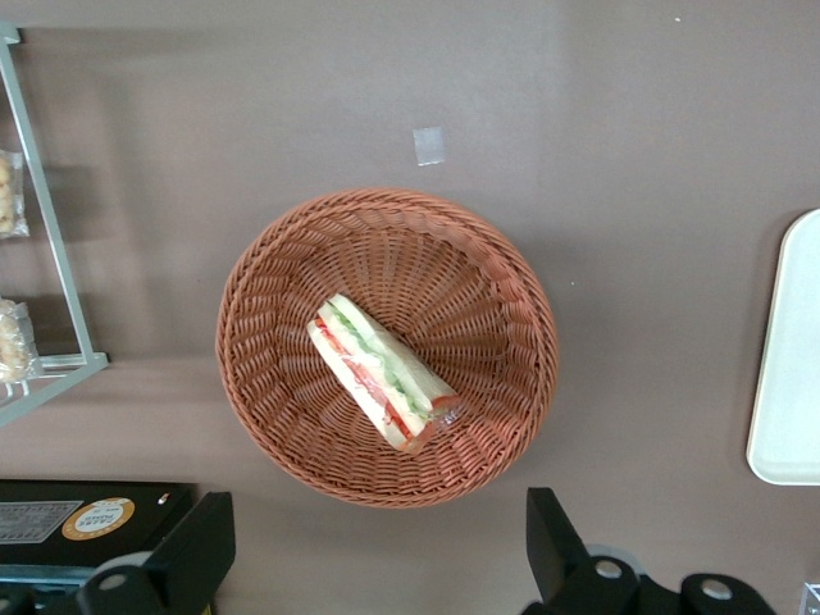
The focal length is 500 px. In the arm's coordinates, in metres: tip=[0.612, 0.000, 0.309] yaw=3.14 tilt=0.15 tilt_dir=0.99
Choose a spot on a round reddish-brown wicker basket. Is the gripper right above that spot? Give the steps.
Round reddish-brown wicker basket: at (431, 269)
Going straight down, the gripper lands at: (426, 276)
Offset right in the image ≈ 0.004 m
Offset up in the image ≈ 0.006 m
Image right, in the arm's axes = (cos(yaw), sin(yaw)) = (cos(3.14), sin(3.14)) = (-1.000, 0.002)
Image up, in the arm's axes = (-sin(yaw), cos(yaw)) = (-0.002, -1.000)
Move = offset right · image right + offset up · image up = 0.004 · (-1.000, 0.002) + 0.006 · (-0.002, -1.000) = (-0.004, -0.006) m
Goal = tip + move = (0.612, 0.000) + (-0.004, -0.006) = (0.608, -0.006) m
Distance to move = √((-0.004)² + (-0.006)²) = 0.007 m
Lined up (within 0.02 m)? 0.007 < 0.02, so yes
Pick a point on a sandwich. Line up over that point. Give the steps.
Sandwich: at (405, 400)
Going straight down, the gripper lands at: (426, 276)
Offset right in the image ≈ -0.011 m
Offset up in the image ≈ -0.071 m
Image right, in the arm's axes = (cos(yaw), sin(yaw)) = (cos(3.14), sin(3.14)) = (-1.000, 0.002)
Image up, in the arm's axes = (-sin(yaw), cos(yaw)) = (-0.002, -1.000)
Move = offset right · image right + offset up · image up = -0.011 · (-1.000, 0.002) + (-0.071) · (-0.002, -1.000) = (0.011, 0.071) m
Goal = tip + move = (0.612, 0.000) + (0.011, 0.071) = (0.623, 0.071) m
Distance to move = √(0.011² + 0.071²) = 0.072 m
Lined up to begin with (within 0.02 m)? 0.072 ≥ 0.02, so no
